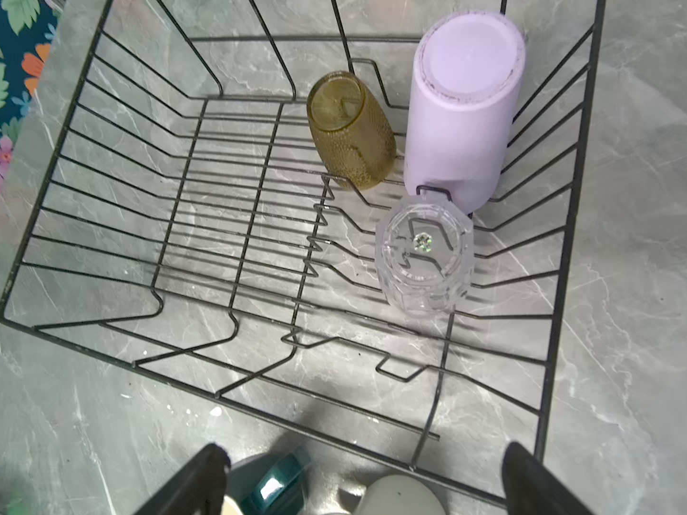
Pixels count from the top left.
To have my jaws aim straight at the cream-white ceramic mug @ column 403, row 503, which way in my camera view: up or down?
down
To have my jaws aim straight at the lilac tumbler @ column 470, row 56, which way in my camera view: up or down?
up
Which way should the end effector shift to line up with the cream-white ceramic mug @ column 403, row 503, left or right?
right
You're trying to reach the lilac tumbler @ column 470, row 56. Move left or right?
right
How big is the gap between the gripper tips and the dish rack @ column 197, row 248 (millimeters)?
360
